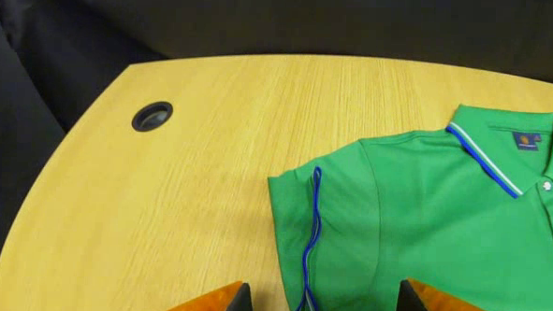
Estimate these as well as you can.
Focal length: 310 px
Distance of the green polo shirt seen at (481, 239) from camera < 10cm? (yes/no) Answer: no
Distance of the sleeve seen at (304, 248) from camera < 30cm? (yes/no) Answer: yes
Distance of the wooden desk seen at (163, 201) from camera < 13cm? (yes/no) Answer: no
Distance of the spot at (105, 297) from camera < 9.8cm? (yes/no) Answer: no
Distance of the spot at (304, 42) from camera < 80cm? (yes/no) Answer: yes
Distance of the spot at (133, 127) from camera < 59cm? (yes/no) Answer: yes
